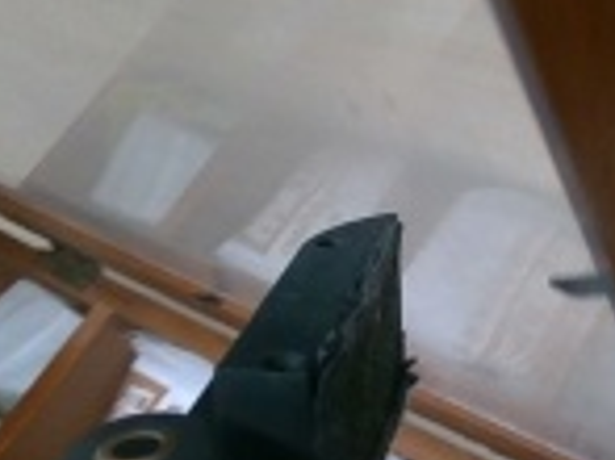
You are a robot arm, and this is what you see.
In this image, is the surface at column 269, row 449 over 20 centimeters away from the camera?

no

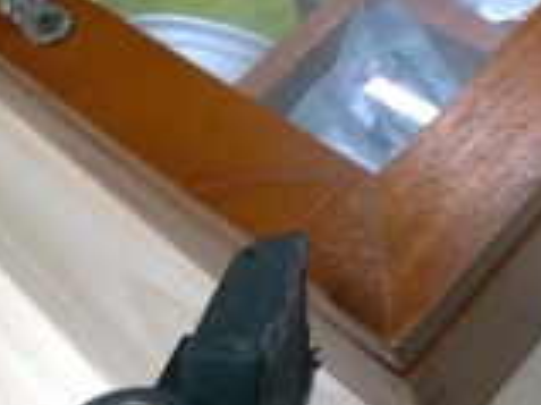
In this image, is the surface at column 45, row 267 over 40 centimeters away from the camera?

no

